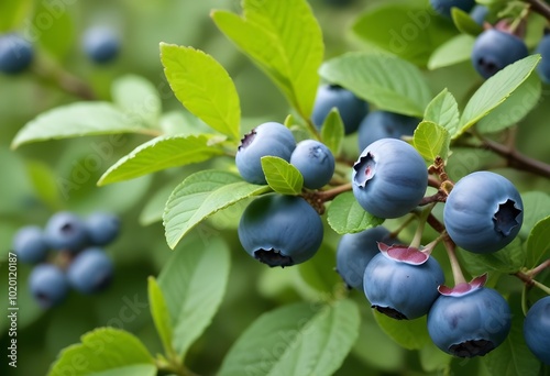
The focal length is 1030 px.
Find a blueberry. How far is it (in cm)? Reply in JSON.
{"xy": [470, 322], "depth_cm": 17.5}
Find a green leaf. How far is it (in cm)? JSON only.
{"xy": [78, 123], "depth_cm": 24.3}
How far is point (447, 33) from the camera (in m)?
0.242
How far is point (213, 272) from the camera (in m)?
0.242
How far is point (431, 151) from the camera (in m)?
0.182
